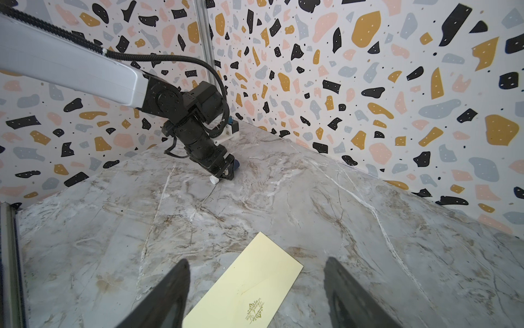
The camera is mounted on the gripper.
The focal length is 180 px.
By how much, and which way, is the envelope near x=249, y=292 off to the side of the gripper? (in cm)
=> left: 1.3 cm
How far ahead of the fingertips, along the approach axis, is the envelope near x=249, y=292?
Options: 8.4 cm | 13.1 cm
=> 13.1 cm
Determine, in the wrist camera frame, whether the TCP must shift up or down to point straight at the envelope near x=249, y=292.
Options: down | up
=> down
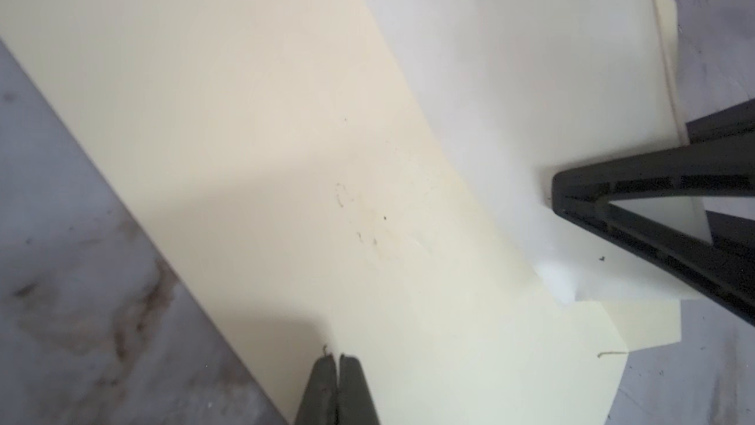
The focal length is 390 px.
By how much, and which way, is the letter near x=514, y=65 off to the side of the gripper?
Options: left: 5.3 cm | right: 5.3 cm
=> right: 5.3 cm
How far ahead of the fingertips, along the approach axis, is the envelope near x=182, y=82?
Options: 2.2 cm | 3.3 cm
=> 3.3 cm
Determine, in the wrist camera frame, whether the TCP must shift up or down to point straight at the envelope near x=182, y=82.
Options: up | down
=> up
